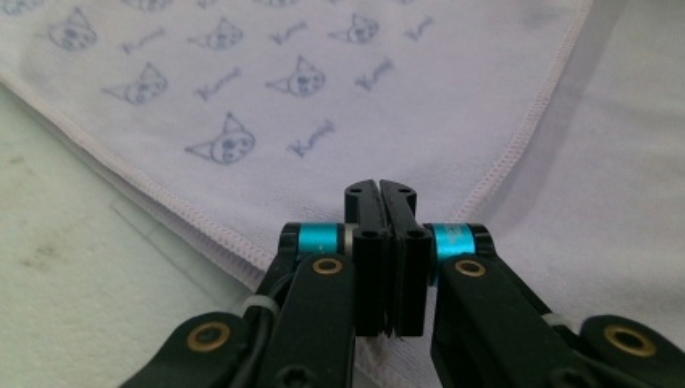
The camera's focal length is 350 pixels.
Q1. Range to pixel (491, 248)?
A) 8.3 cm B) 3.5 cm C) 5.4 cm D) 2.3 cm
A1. A

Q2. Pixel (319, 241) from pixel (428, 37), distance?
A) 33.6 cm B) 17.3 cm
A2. B

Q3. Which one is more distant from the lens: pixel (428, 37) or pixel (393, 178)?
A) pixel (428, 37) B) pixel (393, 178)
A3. A

